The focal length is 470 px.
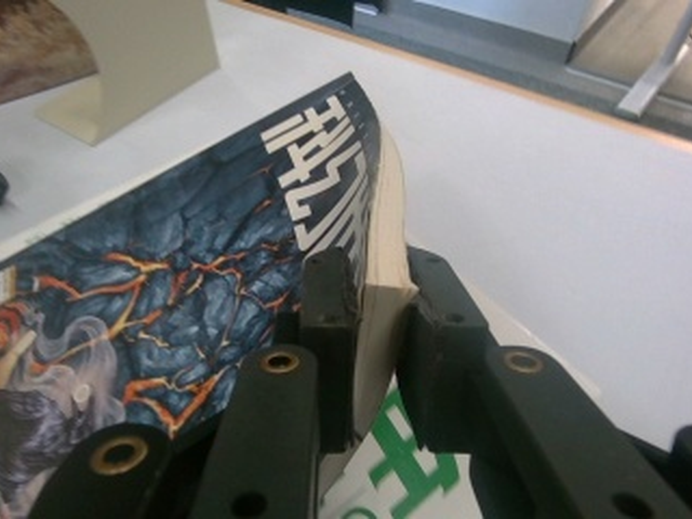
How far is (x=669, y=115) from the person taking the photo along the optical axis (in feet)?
4.693

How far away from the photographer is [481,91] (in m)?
0.374

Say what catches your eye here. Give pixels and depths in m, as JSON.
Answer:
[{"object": "green-and-white booklet", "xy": [403, 459], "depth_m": 0.180}, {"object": "counter", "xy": [606, 228], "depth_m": 0.278}, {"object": "magazine", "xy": [154, 282], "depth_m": 0.221}]

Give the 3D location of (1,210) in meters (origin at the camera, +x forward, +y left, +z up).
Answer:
(0.297, 0.226, 0.032)

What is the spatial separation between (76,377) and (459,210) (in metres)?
0.222

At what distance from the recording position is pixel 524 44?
1.624 meters

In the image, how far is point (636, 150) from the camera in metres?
0.324

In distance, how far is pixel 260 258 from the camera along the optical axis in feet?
0.732

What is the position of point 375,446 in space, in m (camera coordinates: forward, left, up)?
(0.183, -0.011, -0.073)

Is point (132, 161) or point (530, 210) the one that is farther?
point (132, 161)

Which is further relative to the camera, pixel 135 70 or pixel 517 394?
pixel 135 70

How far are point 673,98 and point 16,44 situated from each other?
68.39 inches

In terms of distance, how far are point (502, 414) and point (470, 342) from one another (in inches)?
0.56

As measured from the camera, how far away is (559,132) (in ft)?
1.109

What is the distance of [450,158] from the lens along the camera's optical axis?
12.66 inches

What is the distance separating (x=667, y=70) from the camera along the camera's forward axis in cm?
150.4

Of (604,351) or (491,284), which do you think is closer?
(604,351)

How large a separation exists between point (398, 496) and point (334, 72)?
33.5cm
